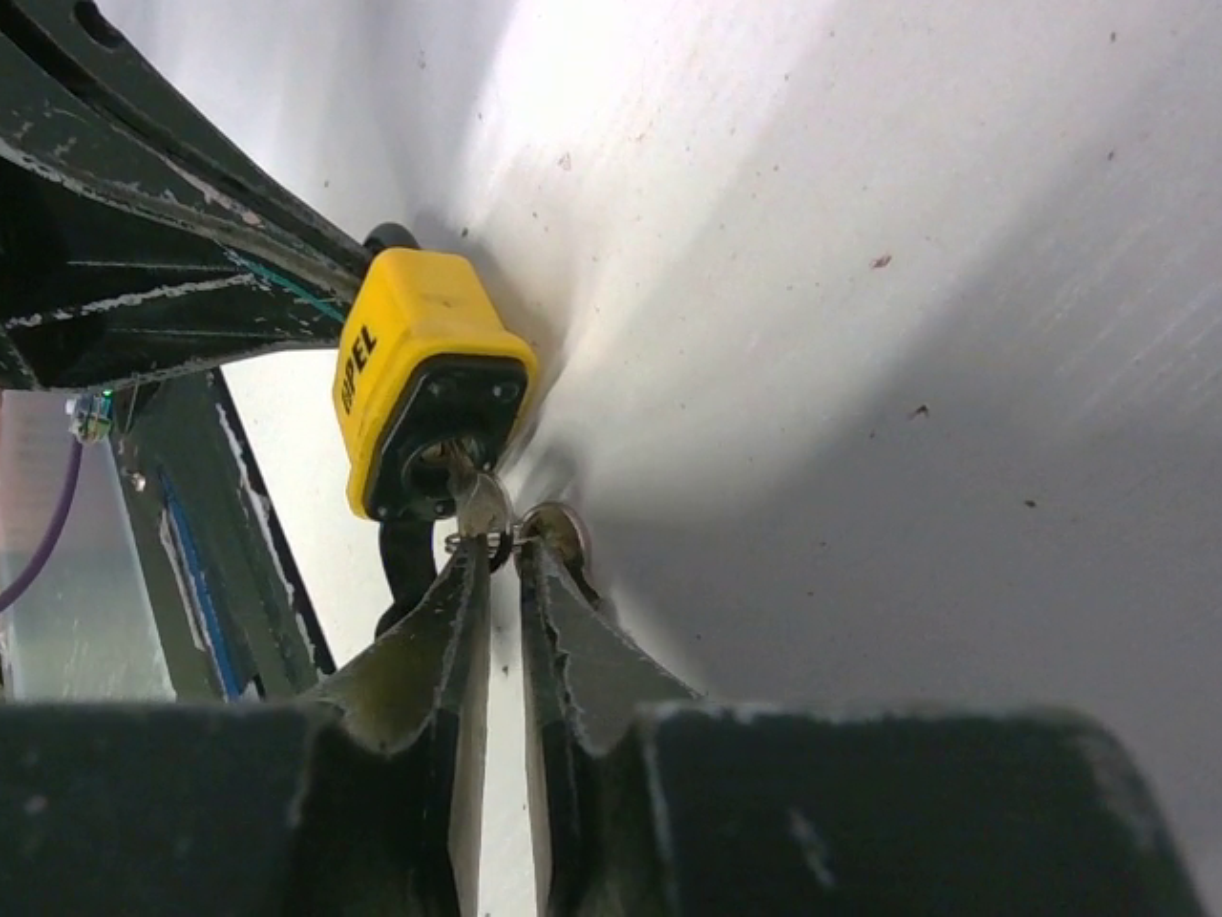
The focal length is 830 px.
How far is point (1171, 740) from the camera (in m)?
0.08
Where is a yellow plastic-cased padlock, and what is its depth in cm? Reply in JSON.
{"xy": [436, 367], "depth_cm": 14.5}
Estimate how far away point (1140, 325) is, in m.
0.09
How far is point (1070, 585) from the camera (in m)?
0.09
